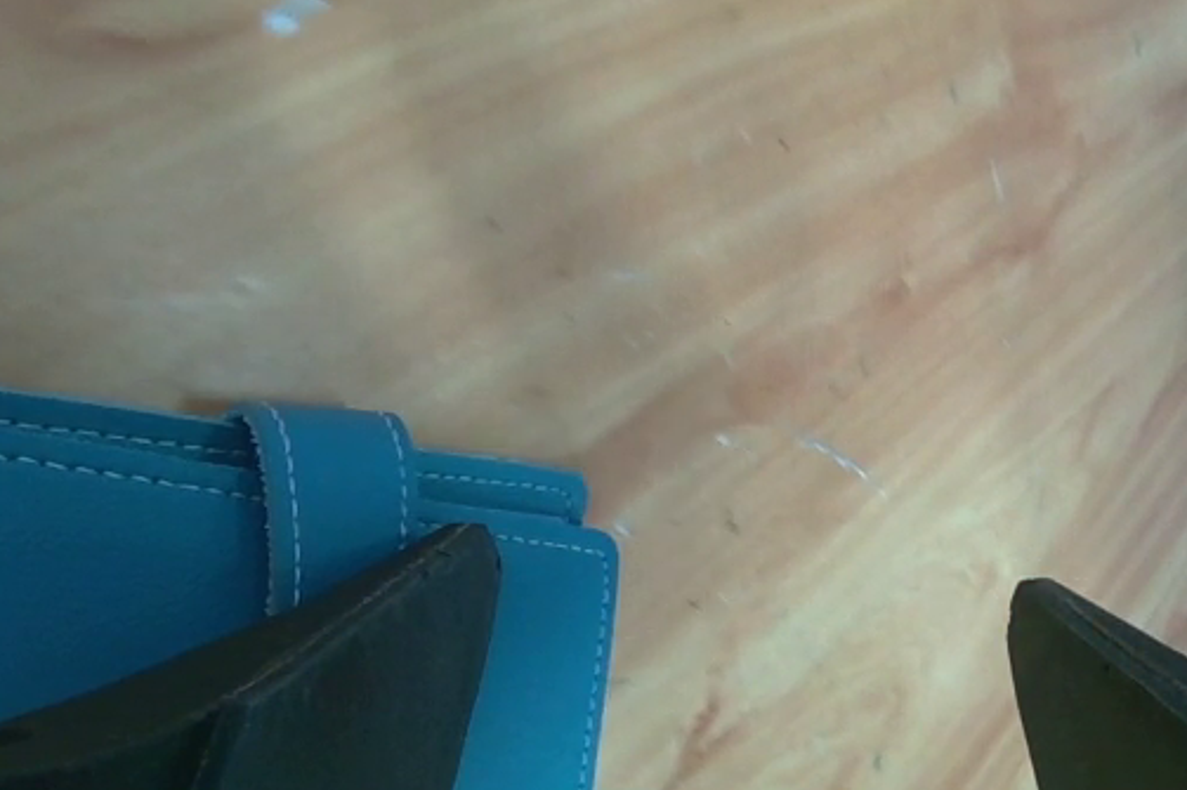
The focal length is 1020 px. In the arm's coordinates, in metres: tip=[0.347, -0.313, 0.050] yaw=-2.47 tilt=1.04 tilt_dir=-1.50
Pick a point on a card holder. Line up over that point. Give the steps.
Card holder: at (29, 541)
Spot straight below the gripper: (626, 560)
Gap right in the image ≈ -0.082 m
Gap up in the image ≈ 0.011 m
Image right, in the arm's axes = (cos(yaw), sin(yaw)) = (cos(-2.47), sin(-2.47)) = (-0.783, -0.622)
Image up, in the arm's axes = (-sin(yaw), cos(yaw)) = (0.622, -0.783)
Move = gap right · image right + gap up · image up = -0.082 · (-0.783, -0.622) + 0.011 · (0.622, -0.783) = (0.071, 0.042) m
Goal = tip + move = (0.347, -0.313) + (0.071, 0.042) = (0.418, -0.271) m
Length of the move = √(0.071² + 0.042²) = 0.082 m
Lined up before the move (within 0.02 m)? 0.082 ≥ 0.02, so no
